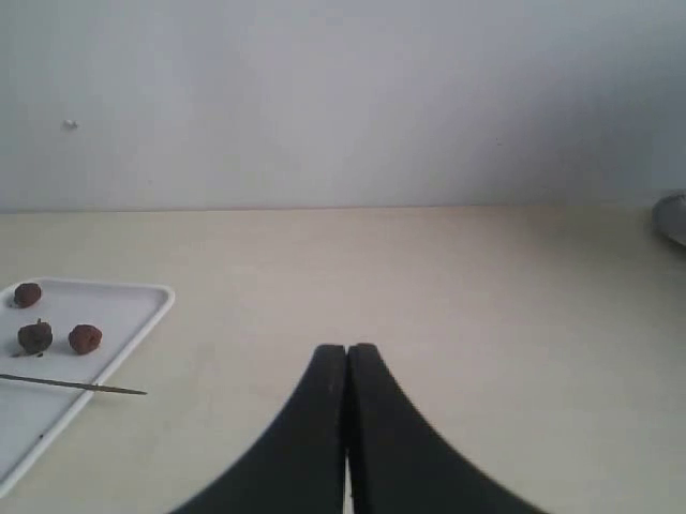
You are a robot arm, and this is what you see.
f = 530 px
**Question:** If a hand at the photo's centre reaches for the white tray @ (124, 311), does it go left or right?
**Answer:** left

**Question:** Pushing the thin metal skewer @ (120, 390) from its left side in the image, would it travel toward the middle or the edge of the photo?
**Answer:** the middle

